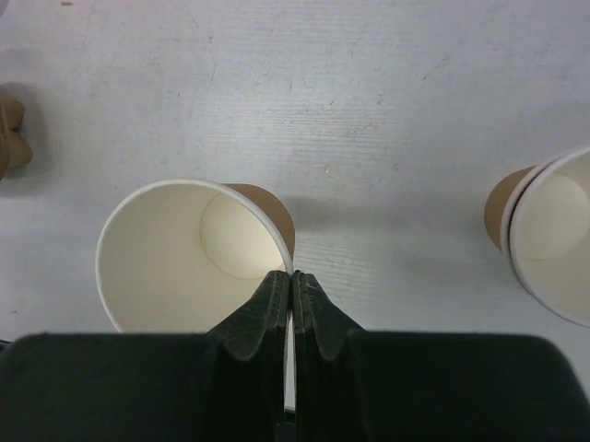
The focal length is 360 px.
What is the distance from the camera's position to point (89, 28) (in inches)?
12.77

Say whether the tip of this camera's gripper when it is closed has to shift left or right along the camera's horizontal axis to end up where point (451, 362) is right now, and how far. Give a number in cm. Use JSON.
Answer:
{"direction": "right", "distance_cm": 1.6}

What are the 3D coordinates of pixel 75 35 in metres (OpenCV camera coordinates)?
(-0.200, -0.169, 0.329)

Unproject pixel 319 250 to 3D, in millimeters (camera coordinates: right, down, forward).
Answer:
(22, 26, 301)

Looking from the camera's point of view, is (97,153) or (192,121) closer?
(192,121)

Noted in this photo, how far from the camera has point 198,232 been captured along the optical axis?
0.225 meters

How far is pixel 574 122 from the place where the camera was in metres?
0.248

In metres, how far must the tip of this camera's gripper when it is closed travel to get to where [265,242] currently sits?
0.072

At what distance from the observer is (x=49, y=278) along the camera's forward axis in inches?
14.62

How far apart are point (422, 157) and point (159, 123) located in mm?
225

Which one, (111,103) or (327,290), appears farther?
(111,103)

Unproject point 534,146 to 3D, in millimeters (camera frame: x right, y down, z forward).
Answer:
(172, -52, 256)

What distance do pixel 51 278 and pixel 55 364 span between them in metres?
0.413

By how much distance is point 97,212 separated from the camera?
347mm

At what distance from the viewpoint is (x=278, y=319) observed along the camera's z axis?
0.095 meters

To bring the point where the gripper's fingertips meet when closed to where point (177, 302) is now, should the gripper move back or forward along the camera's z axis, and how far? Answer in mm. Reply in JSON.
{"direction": "forward", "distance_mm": 41}

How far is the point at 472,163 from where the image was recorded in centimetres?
26.7

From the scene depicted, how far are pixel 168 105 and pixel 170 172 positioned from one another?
0.192 feet

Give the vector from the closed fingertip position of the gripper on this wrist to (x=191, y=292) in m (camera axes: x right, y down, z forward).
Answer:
(-0.054, 0.022, 0.052)

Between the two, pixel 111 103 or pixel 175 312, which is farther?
pixel 111 103

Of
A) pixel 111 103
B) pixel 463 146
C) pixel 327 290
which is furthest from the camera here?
pixel 111 103

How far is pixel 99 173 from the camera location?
0.341 metres

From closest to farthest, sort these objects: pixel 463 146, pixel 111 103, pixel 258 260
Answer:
pixel 258 260, pixel 463 146, pixel 111 103

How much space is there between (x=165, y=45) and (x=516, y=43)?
274 millimetres

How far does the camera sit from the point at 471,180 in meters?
0.268

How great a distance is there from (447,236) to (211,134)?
20.9 cm

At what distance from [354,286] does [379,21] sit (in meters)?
0.206
